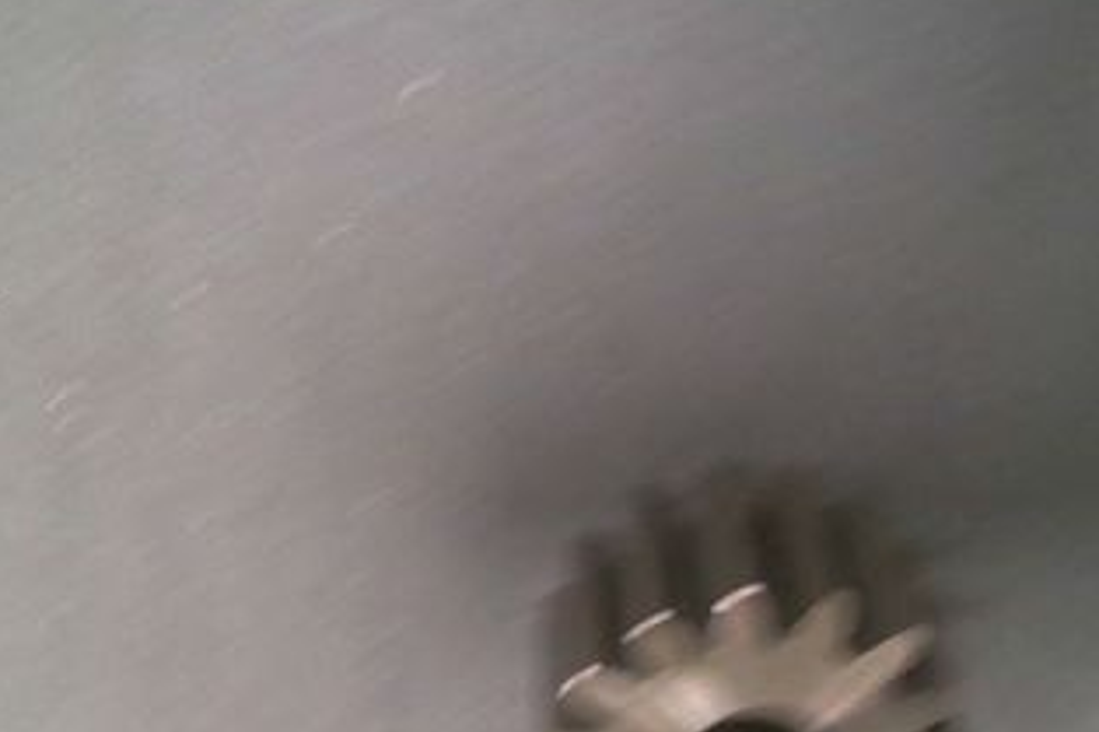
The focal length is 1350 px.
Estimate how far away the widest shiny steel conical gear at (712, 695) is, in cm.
13.1
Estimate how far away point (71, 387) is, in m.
0.134
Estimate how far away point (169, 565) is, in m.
0.145
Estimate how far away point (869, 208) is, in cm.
12.8
